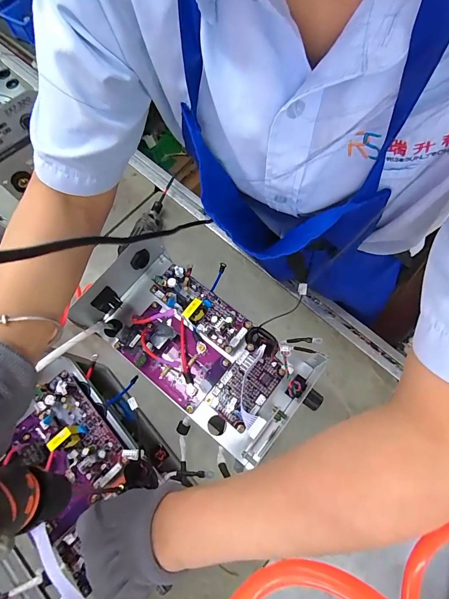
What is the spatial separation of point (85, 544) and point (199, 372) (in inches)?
7.95

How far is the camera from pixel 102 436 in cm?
40.0

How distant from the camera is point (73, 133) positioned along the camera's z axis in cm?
25.5

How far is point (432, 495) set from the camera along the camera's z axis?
0.163 m

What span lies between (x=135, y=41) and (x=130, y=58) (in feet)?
0.039

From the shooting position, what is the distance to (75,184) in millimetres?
295

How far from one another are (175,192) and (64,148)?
1.486 feet

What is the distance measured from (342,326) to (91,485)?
45.4cm

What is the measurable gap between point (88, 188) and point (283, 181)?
0.180 metres

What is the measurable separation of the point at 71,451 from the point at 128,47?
0.411 m

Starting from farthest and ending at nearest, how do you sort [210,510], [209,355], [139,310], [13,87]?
1. [13,87]
2. [139,310]
3. [209,355]
4. [210,510]

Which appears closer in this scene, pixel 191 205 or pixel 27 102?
pixel 27 102

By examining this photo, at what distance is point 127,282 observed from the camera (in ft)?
1.515

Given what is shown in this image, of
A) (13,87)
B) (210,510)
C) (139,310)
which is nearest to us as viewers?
(210,510)

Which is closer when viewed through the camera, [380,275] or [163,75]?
[163,75]

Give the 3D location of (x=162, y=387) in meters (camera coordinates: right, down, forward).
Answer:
(-0.081, 0.115, 0.429)

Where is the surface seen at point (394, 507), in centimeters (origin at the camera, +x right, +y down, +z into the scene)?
(8.8, 10.7, 17.1)

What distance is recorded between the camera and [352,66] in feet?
0.533

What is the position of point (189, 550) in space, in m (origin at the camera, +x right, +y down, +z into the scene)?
(-0.026, 0.182, 0.242)

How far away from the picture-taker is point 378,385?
554 millimetres

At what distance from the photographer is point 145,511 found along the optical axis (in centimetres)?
27.4

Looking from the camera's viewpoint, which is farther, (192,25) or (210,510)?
(210,510)

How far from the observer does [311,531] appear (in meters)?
0.189
